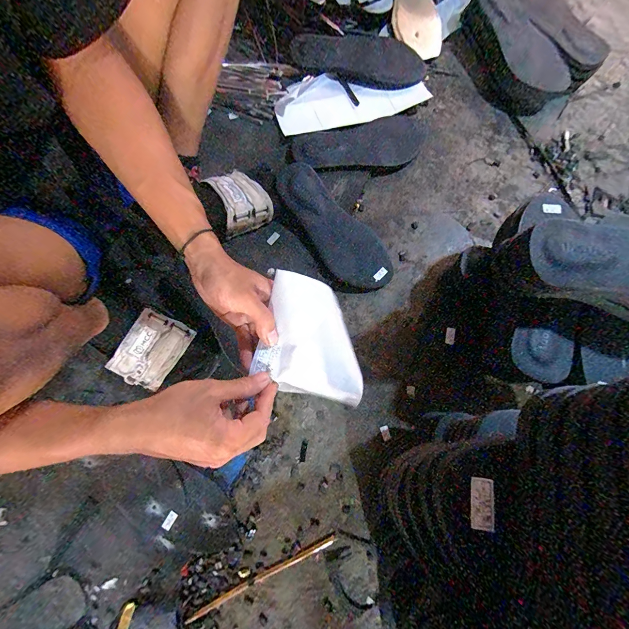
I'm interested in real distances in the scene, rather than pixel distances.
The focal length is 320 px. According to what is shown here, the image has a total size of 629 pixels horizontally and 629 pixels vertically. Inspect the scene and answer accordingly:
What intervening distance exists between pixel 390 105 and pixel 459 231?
27.3 centimetres

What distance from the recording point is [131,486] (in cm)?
46.9

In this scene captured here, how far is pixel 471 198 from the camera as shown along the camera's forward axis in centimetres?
58.0

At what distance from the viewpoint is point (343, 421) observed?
51.3 cm

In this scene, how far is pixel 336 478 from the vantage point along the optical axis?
0.490 meters

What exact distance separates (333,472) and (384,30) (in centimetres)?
81.6

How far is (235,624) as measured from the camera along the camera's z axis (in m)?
0.455

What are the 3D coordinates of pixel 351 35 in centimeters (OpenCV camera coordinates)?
(7.2, -54.5, 63.1)

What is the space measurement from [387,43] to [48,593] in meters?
1.063

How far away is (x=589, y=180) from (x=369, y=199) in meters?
0.398

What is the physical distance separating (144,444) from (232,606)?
1.167ft

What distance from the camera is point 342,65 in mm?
624

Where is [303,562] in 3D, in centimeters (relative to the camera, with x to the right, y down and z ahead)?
(-1.6, 36.0, 46.8)

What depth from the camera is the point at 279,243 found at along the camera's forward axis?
0.557 metres

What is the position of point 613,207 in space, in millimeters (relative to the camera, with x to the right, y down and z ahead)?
(522, -187, 564)

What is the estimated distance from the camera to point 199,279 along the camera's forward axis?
34.0 centimetres

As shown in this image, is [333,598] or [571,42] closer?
[333,598]

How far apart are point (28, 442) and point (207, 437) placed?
14.7 cm

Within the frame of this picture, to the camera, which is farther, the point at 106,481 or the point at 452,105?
the point at 452,105

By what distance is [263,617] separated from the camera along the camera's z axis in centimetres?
45.5

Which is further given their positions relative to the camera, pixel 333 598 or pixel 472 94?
pixel 472 94
